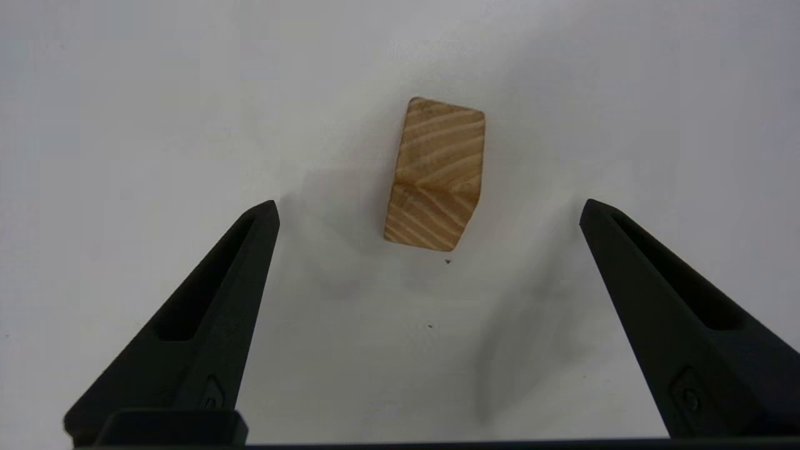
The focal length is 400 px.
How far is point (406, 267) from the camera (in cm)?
14.3
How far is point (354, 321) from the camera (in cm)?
14.9
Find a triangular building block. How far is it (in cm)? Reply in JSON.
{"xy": [437, 175], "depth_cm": 11.4}
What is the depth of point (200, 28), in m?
0.125
